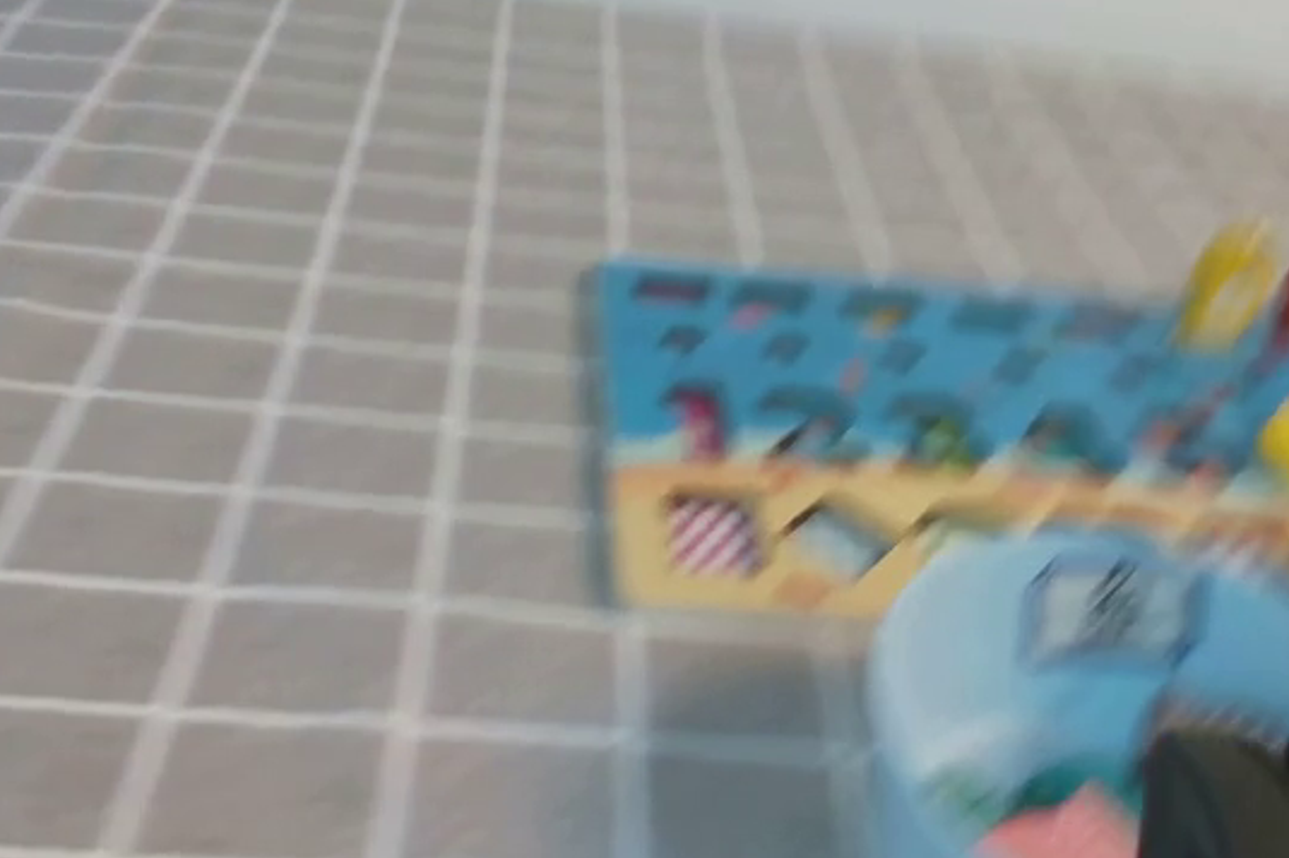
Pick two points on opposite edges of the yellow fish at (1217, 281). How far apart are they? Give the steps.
Actual size ≈ 2.7 cm
Edges: (1190, 272), (1268, 298)
Apparent size = √((1268 − 1190)² + (298 − 272)²) = 82 px
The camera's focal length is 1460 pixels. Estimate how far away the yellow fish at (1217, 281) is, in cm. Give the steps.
Depth = focal length × actual size / apparent size = 1460 × 2.7 / 82 = 48.1 cm
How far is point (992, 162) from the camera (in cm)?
62.3
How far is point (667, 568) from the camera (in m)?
0.358
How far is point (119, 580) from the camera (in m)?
0.330
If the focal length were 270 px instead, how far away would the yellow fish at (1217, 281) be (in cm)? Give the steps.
Depth = focal length × actual size / apparent size = 270 × 2.7 / 82 = 8.9 cm
